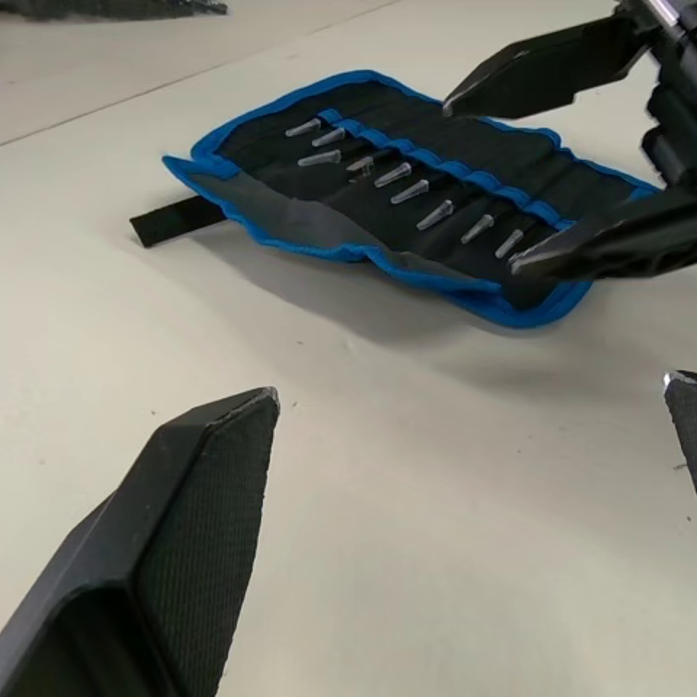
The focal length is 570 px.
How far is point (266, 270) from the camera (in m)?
0.245
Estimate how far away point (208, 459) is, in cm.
7.2
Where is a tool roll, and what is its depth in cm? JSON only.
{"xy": [350, 170], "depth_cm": 29.5}
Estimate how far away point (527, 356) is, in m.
0.233
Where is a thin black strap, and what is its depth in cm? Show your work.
Position in the image: (185, 217)
Edges: (137, 234), (216, 205)
Span in pixels = sqrt((216 - 137)^2 + (234 - 205)^2) = 84 px
Real span ≈ 3.8 cm
Distance from the camera = focal length * real span / span in pixels = 570 * 3.8 / 84 = 25.8 cm
